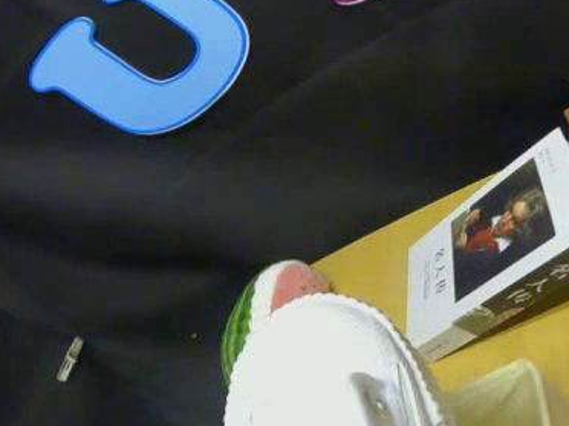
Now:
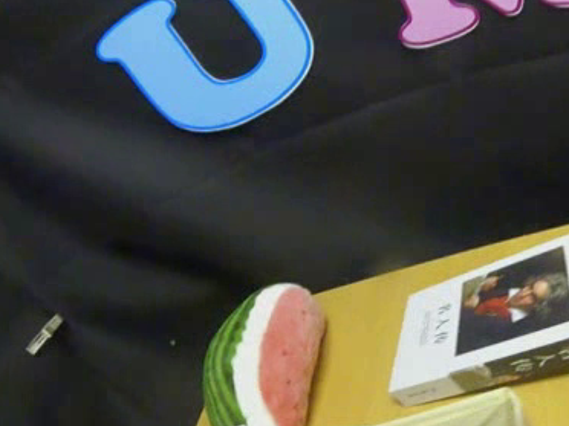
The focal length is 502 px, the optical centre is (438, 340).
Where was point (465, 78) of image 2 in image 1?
[410, 23]
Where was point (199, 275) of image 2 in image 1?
[199, 268]
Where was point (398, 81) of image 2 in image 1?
[342, 41]
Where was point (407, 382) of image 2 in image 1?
[421, 339]
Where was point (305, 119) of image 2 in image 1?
[259, 98]
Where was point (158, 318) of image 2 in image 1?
[171, 316]
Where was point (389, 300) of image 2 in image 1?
[387, 256]
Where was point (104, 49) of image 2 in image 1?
[37, 81]
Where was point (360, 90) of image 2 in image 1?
[306, 58]
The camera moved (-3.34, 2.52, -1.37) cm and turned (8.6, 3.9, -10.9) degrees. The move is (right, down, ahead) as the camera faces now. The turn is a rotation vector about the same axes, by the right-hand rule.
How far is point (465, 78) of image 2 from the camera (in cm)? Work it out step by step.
Match in image 1: (410, 23)
Lens distortion: too large to triangulate
Estimated depth: about 64.0 cm
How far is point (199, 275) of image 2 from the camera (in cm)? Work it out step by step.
Match in image 1: (199, 268)
Lens distortion: too large to triangulate
Estimated depth: about 91.5 cm
